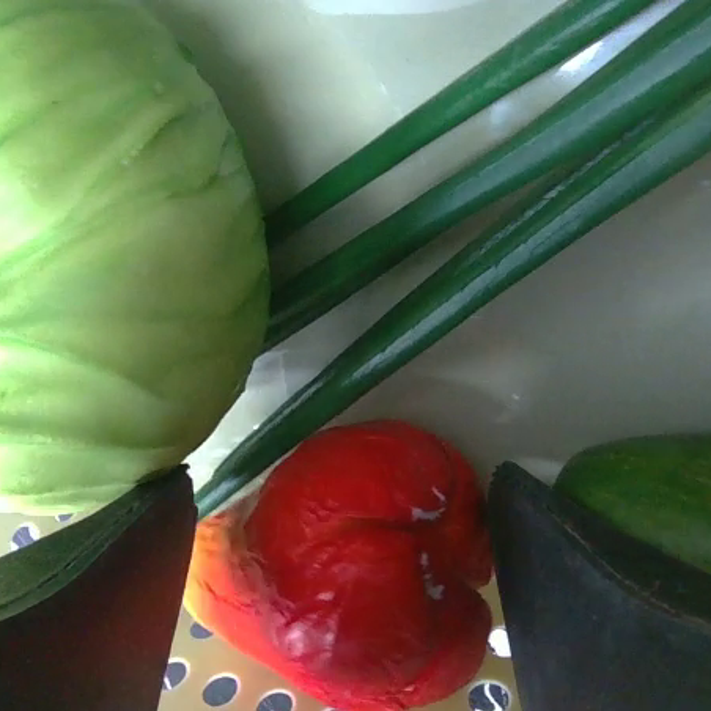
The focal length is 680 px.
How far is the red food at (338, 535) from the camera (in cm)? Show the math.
True size ≈ 5.4 cm
Edge pixels: (338, 428), (338, 708)
Size in the image = 708 - 428 = 280 px
Distance from the camera = focal length * true size / size in the image = 680 * 5.4 / 280 = 13.1 cm
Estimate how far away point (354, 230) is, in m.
0.138
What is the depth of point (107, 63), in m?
0.098
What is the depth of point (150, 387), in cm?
10.7
